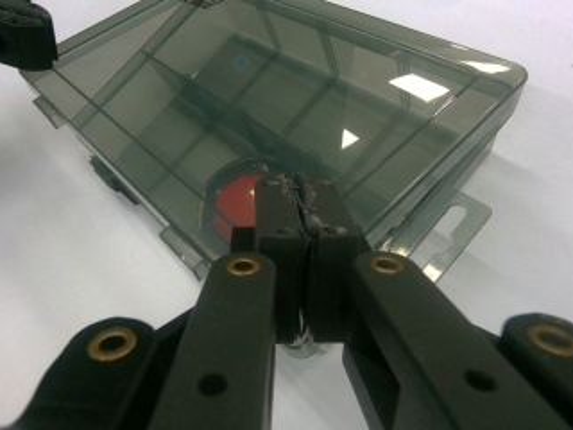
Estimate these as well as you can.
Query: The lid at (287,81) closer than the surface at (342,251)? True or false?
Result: false
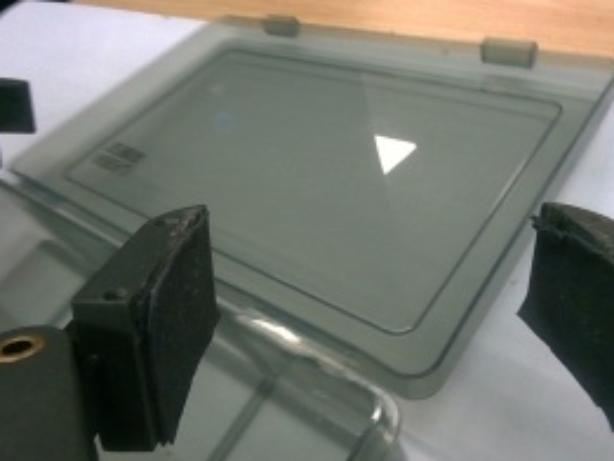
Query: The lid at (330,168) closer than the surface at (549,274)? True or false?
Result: false
